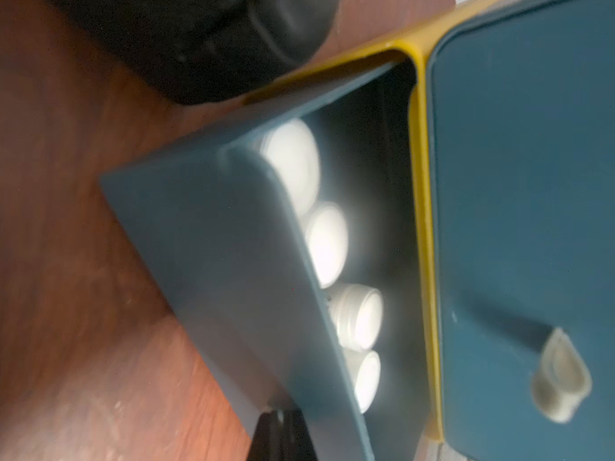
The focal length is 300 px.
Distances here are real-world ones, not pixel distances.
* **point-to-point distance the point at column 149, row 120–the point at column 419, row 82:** 8.6 cm
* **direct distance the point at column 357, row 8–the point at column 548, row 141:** 16.4 cm
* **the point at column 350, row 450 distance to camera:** 8.2 cm
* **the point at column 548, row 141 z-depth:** 8.0 cm
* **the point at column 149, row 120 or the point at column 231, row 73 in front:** The point at column 231, row 73
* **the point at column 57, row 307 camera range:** 8.0 cm
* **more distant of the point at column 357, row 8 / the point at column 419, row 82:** The point at column 357, row 8
